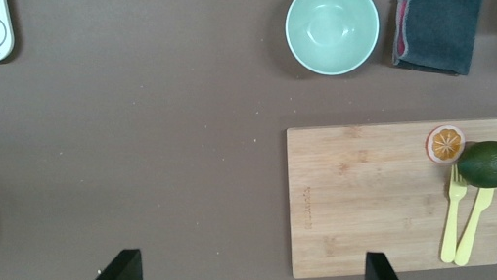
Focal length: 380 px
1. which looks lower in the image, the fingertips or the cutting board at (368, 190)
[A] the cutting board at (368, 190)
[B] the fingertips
[B] the fingertips
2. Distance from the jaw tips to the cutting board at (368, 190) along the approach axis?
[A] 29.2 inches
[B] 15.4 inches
[B] 15.4 inches
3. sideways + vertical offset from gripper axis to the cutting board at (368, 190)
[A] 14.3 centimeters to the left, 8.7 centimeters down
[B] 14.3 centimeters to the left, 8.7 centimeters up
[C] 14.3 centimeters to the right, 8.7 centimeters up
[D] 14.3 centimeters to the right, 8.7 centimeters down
[D] 14.3 centimeters to the right, 8.7 centimeters down
